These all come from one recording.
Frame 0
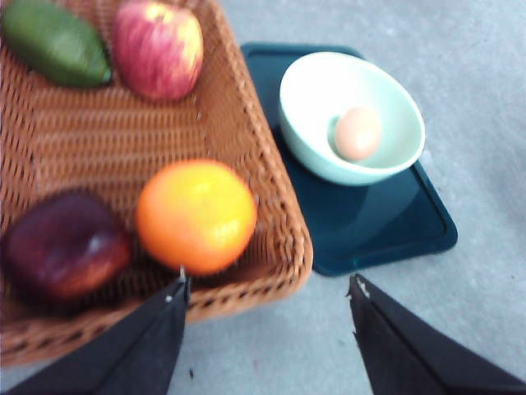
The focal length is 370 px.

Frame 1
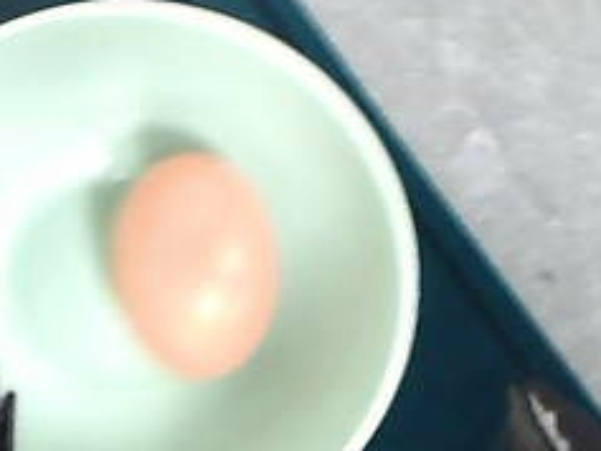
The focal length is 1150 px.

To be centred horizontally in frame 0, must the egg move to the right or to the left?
left
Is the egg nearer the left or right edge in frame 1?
left
